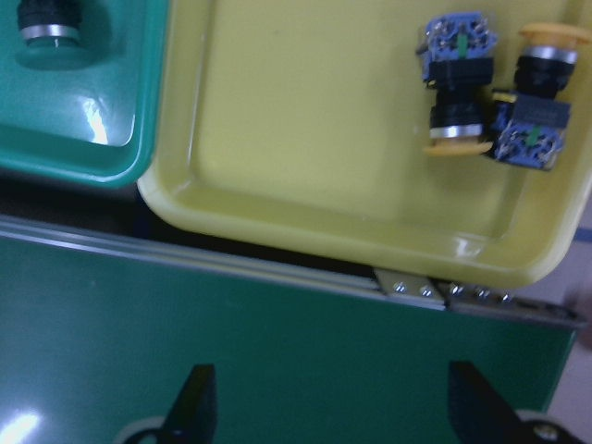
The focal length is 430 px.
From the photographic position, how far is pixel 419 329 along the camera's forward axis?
0.233 metres

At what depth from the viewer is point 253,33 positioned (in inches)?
10.03

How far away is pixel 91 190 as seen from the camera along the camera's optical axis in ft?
0.925

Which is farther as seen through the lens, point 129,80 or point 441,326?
point 129,80

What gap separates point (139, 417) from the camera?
246 millimetres

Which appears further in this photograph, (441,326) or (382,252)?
(382,252)

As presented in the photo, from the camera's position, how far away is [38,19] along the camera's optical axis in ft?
0.731

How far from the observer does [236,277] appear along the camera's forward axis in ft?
0.737

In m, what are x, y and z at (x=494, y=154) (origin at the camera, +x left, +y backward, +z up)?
(-0.112, -0.246, 0.038)

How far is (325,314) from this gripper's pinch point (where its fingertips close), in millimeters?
71

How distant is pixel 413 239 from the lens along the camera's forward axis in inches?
10.91

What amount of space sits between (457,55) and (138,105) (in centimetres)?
17.7

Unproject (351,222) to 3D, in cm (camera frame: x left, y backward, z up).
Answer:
(-3.5, -27.7, 0.0)

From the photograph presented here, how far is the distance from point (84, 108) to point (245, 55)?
10.4 cm

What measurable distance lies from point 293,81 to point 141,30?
0.306 feet

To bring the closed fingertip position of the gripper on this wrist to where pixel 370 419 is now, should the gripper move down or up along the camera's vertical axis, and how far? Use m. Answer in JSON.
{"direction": "down", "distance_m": 0.056}

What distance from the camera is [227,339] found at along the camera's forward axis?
0.767ft

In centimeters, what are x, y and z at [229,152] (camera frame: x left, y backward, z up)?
(4.3, -27.4, 4.4)

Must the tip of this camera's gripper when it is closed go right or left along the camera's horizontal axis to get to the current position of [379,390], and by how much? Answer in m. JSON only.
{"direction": "right", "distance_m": 0.034}

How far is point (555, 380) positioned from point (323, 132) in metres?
0.197

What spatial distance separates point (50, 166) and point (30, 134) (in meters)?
0.039

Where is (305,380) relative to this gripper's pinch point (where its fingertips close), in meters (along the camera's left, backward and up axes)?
(0.007, -0.081, -0.031)

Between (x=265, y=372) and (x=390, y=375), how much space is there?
0.228 ft

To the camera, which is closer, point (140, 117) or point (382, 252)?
point (140, 117)

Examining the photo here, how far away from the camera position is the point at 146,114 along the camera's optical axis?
0.237 meters
